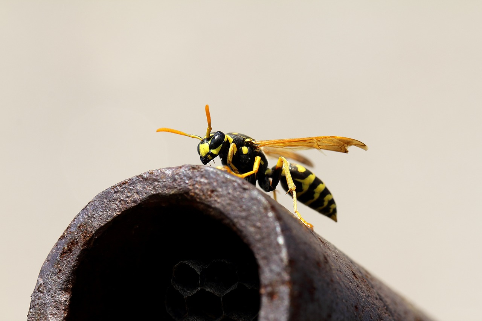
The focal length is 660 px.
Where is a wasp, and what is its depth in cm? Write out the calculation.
Position in the image: (282, 172)
Opposite edges: (158, 129), (330, 192)
Size in the image = √((330 − 158)² + (192 − 129)²) = 183 px
Actual size ≈ 1.8 cm
Depth = focal length × actual size / size in the image = 660 × 1.8 / 183 = 6.5 cm
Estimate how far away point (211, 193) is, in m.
0.041
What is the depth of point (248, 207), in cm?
4.0
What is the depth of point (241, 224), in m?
0.040
